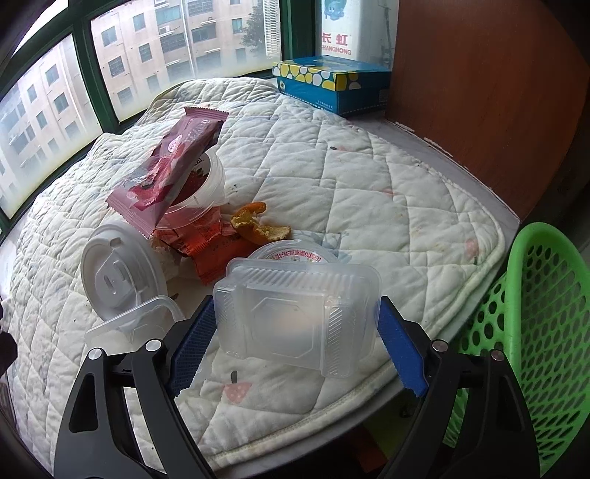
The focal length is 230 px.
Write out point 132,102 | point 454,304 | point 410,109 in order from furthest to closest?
point 132,102, point 410,109, point 454,304

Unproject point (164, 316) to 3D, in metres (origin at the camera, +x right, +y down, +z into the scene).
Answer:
(-0.104, 0.062, 0.150)

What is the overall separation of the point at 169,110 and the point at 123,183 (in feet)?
1.398

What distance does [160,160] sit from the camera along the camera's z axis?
6.73 inches

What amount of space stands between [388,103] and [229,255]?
368 millimetres

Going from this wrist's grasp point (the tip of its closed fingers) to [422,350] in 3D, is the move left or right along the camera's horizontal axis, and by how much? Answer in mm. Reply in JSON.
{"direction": "right", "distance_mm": 45}

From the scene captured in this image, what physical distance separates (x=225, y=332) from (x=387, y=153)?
0.917 feet

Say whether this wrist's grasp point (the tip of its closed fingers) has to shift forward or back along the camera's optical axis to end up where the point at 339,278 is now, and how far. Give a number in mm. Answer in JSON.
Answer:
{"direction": "back", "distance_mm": 23}

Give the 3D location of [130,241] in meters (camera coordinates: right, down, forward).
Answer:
(-0.114, 0.002, 0.126)

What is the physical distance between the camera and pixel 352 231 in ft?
0.649

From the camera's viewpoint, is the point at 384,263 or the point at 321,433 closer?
the point at 321,433

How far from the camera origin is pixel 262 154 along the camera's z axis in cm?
28.1

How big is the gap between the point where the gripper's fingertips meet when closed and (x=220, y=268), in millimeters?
75

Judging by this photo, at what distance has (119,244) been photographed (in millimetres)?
121

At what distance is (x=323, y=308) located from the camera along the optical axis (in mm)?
98

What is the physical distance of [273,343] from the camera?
0.345ft

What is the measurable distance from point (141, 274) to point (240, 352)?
84 millimetres

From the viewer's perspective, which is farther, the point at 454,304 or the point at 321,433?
the point at 454,304

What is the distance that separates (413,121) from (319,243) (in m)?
0.291

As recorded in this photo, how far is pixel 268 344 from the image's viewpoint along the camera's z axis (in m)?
0.106

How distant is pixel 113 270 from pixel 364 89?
0.432m

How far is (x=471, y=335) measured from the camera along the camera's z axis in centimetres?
14.6

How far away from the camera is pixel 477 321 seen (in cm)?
14.7

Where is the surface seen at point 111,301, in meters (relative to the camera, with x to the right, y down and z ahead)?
(-0.141, 0.048, 0.125)

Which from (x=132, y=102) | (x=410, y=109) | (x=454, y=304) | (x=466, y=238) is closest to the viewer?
(x=454, y=304)

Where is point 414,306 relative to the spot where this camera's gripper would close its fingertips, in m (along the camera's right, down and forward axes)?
(0.088, 0.016, 0.022)

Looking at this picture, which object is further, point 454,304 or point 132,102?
point 132,102
